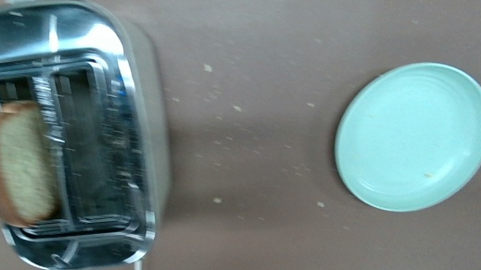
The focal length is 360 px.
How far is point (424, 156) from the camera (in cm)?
49.6
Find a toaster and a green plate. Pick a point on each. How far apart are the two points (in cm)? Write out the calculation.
Toaster: pixel (59, 54), depth ≈ 29.2 cm
Green plate: pixel (411, 139), depth ≈ 48.8 cm
Difference across the image ≈ 41.0 cm
Depth difference = 48.8 − 29.2 = 19.6 cm
Total distance = √(difference across the image² + depth difference²) = √(41.0² + 19.6²) = 45.4 cm
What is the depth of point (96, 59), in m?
0.293
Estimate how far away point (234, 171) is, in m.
0.513
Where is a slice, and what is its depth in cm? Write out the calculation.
Position in the image: (18, 171)
Edges: (4, 105), (29, 225)
Apparent size = √((29 − 4)² + (225 − 105)²) = 123 px
Real size ≈ 10.5 cm
Depth = focal length × real size / apparent size = 360 × 10.5 / 123 = 30.7 cm
